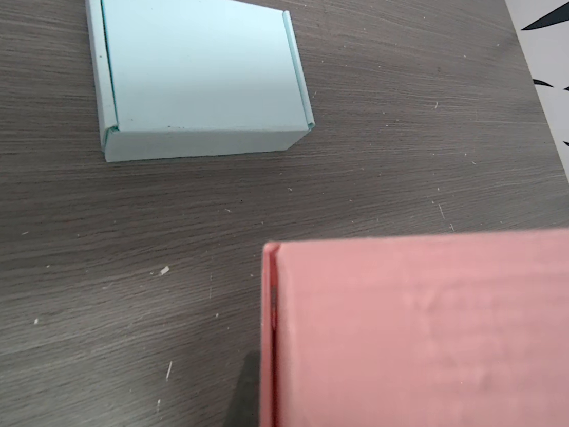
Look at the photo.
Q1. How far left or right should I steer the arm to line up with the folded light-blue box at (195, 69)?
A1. left by 0.051m

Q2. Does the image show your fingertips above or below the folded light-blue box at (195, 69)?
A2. below

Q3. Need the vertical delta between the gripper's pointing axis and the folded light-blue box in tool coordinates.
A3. up by 0.043m

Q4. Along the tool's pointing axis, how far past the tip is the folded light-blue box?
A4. 0.181m

